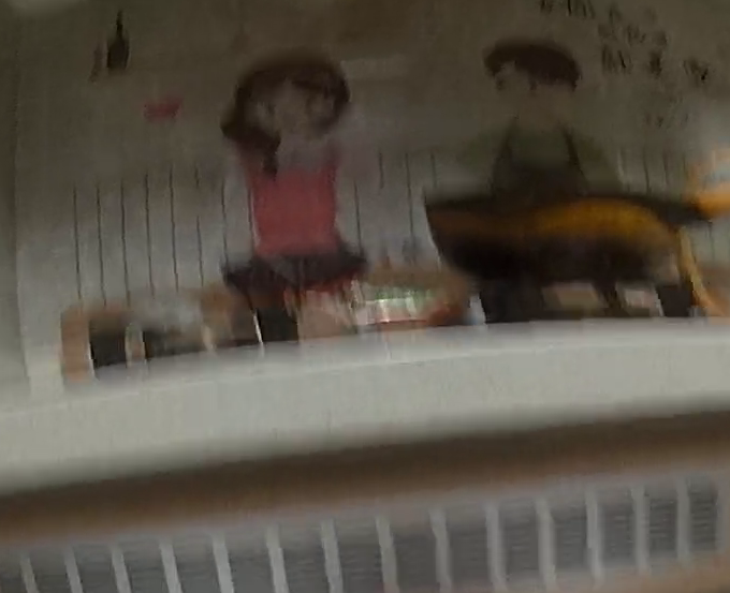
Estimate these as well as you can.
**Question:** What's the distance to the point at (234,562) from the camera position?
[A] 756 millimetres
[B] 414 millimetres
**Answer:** [B] 414 millimetres

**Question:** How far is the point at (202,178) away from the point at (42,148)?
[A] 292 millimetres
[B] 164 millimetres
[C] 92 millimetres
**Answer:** [A] 292 millimetres

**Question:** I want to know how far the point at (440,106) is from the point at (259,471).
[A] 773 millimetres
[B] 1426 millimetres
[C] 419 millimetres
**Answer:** [A] 773 millimetres

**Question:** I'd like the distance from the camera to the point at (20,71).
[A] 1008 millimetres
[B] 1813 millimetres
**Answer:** [A] 1008 millimetres

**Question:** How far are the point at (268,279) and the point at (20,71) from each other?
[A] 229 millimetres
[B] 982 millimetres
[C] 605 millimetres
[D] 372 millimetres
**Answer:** [C] 605 millimetres

